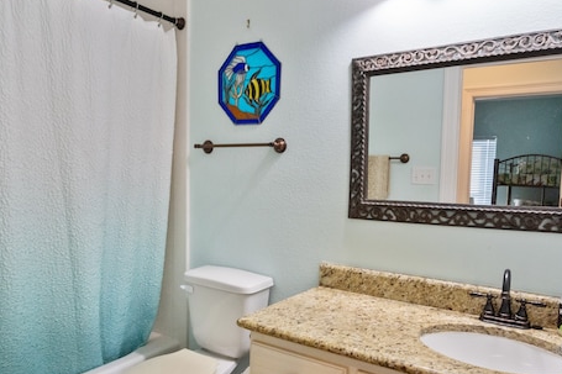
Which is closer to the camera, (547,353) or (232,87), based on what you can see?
(547,353)

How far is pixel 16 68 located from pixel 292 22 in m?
1.12

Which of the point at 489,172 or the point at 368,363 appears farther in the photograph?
the point at 489,172

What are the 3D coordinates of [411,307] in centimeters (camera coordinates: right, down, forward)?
(47, 44, 148)

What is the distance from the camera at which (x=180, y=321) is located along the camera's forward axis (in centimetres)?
228

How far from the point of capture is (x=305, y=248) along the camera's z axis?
6.09ft

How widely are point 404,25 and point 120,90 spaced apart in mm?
1304

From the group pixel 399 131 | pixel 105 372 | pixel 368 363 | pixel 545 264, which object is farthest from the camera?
pixel 105 372

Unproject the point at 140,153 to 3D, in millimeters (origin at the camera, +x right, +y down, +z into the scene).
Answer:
(-698, -161, 2110)

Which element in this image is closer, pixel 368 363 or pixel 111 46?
pixel 368 363

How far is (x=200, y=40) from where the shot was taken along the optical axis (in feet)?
7.26

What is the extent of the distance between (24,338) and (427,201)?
66.1 inches

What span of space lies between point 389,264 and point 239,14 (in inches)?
53.6

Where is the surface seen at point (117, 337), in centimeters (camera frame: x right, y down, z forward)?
(-81, 75, 204)

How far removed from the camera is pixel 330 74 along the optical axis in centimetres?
177

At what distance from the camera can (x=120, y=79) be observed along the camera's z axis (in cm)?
204

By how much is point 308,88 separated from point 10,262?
1375 mm

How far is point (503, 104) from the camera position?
140cm

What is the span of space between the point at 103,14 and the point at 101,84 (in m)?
0.31

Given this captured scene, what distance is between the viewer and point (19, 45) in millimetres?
1672

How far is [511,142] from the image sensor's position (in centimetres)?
138

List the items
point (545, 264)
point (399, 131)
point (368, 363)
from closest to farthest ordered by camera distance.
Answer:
1. point (368, 363)
2. point (545, 264)
3. point (399, 131)

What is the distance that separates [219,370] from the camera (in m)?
1.71
